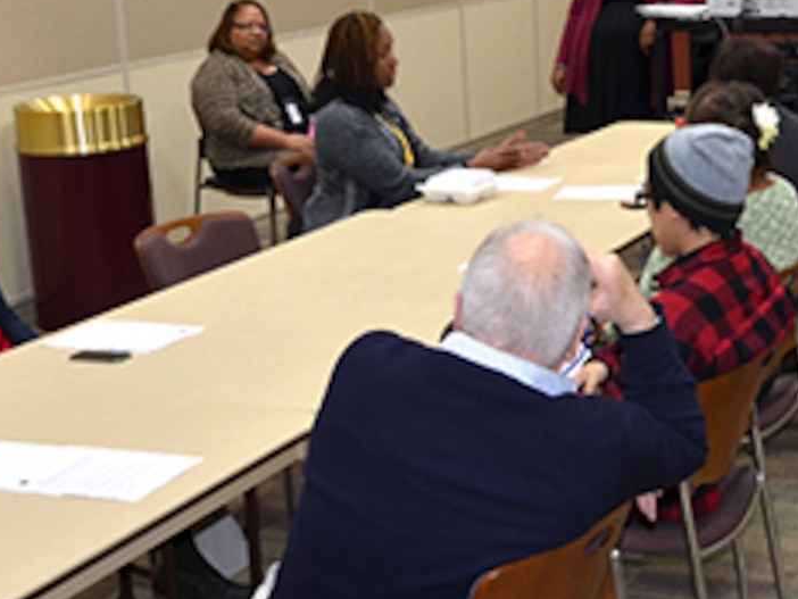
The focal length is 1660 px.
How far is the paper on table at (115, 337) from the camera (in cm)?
343.6
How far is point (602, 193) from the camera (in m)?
4.76
